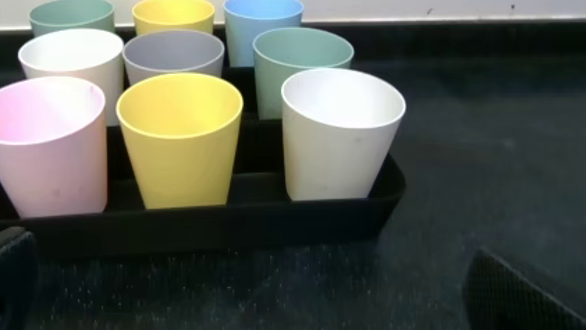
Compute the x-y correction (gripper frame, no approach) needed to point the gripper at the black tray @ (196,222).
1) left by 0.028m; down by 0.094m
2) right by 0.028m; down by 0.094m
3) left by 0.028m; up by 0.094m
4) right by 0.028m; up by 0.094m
1)
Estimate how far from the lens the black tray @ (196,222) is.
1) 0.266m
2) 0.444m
1)
